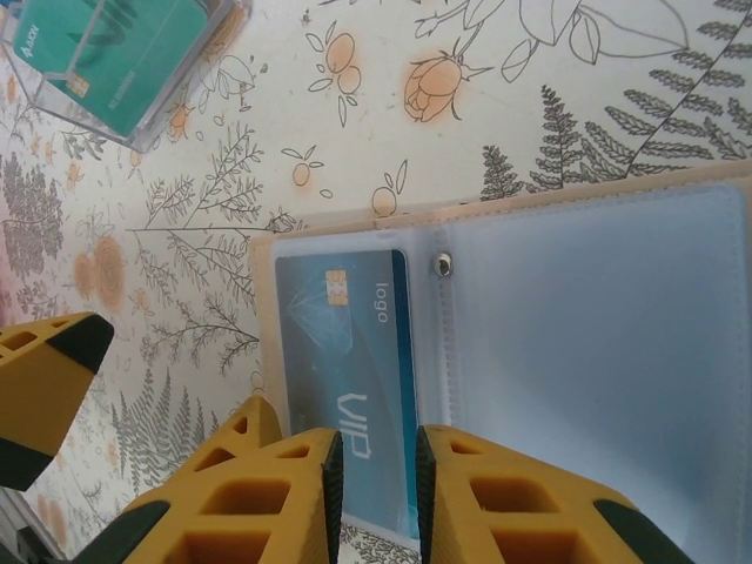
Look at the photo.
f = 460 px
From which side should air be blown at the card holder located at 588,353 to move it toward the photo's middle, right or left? right
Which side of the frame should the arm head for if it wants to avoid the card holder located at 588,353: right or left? left
